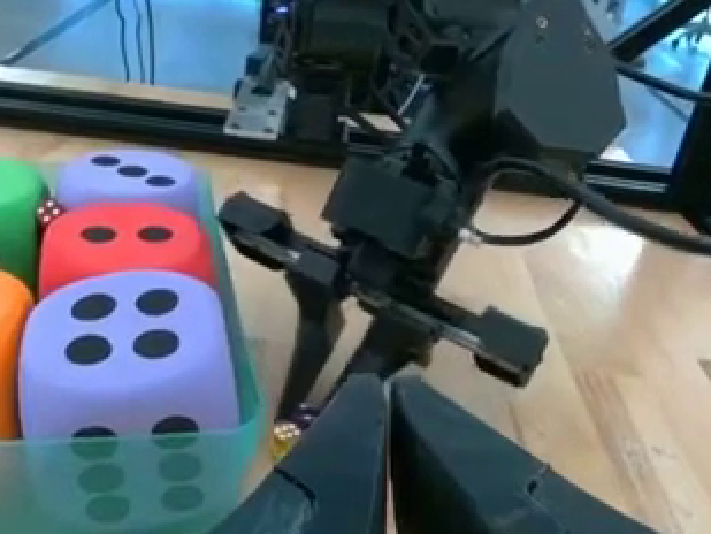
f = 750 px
If y grows downward from the top of the photo, does the purple die at (123, 351) have a bigger y than the red die at (109, 238)? Answer in JSON.
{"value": "yes"}

Sweeping your gaze down the frame from its upper edge, which would you notice first, the purple die at (123, 351) or the red die at (109, 238)? Answer in JSON.
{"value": "the red die"}

If you were aiming the camera, would you swing it left or right to put the purple die at (123, 351) dead centre? Answer in JSON.
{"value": "left"}

